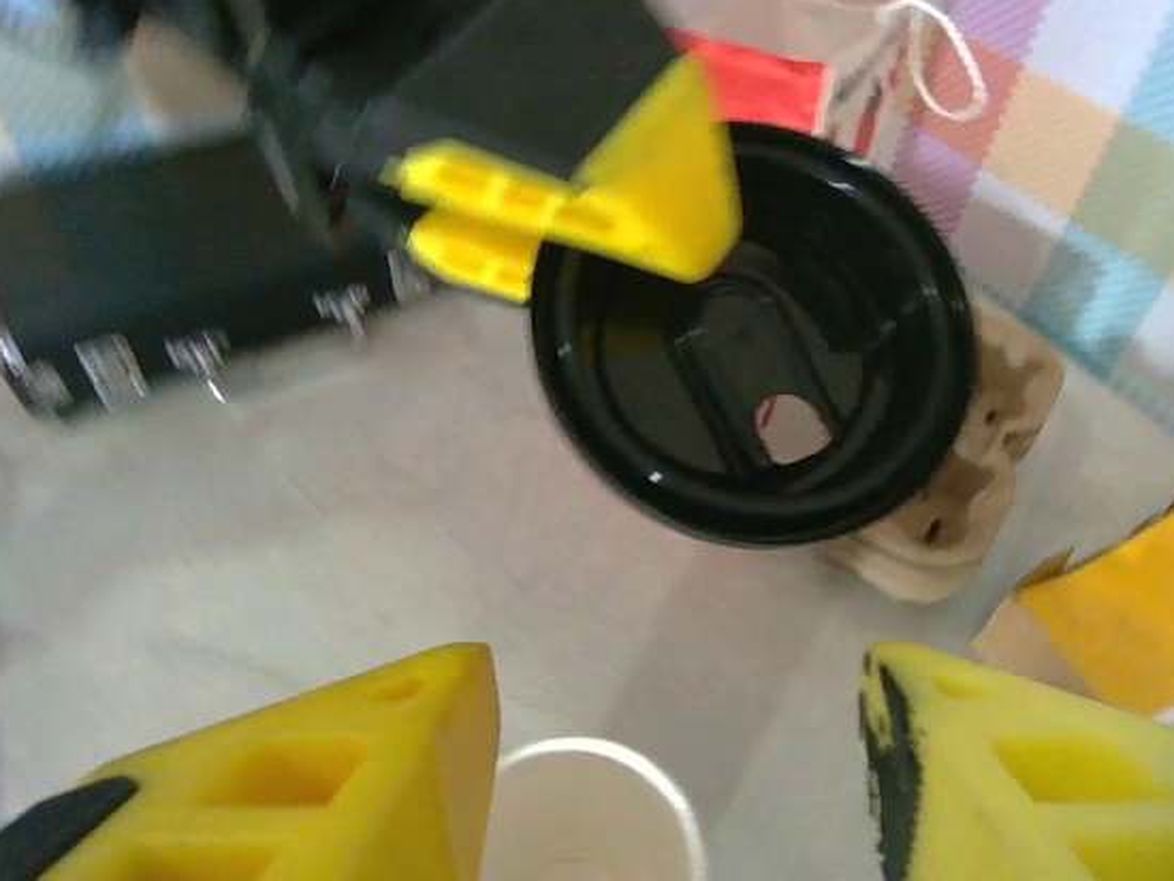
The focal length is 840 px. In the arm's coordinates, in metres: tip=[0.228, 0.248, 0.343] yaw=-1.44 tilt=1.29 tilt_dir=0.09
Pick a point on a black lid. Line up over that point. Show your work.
Black lid: pixel (837, 303)
Spot straight below the gripper: below the picture
Error right in the picture ≈ 0.039 m
Error up in the picture ≈ 0.100 m
Picture right, in the arm's axes = (cos(yaw), sin(yaw)) = (cos(-1.44), sin(-1.44)) = (0.130, -0.991)
Picture up, in the arm's axes = (-sin(yaw), cos(yaw)) = (0.991, 0.130)
Move = error right · picture right + error up · picture up = 0.039 · (0.130, -0.991) + 0.100 · (0.991, 0.130) = (0.104, -0.026) m
Target = tip + move = (0.228, 0.248) + (0.104, -0.026) = (0.332, 0.222) m
Length of the move = √(0.104² + (-0.026)²) = 0.107 m
Already lined up (within 0.02 m)? 0.107 ≥ 0.02, so no
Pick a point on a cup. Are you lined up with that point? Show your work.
Cup: pixel (585, 811)
Spot straight below the gripper: below the picture
Error right in the picture ≈ -0.003 m
Error up in the picture ≈ 0.077 m
Picture right, in the arm's axes = (cos(yaw), sin(yaw)) = (cos(-1.44), sin(-1.44)) = (0.130, -0.991)
Picture up, in the arm's axes = (-sin(yaw), cos(yaw)) = (0.991, 0.130)
Move = error right · picture right + error up · picture up = -0.003 · (0.130, -0.991) + 0.077 · (0.991, 0.130) = (0.076, 0.013) m
Target = tip + move = (0.228, 0.248) + (0.076, 0.013) = (0.304, 0.261) m
Length of the move = √(0.076² + 0.013²) = 0.077 m
Lined up (within 0.02 m)? 0.077 ≥ 0.02, so no
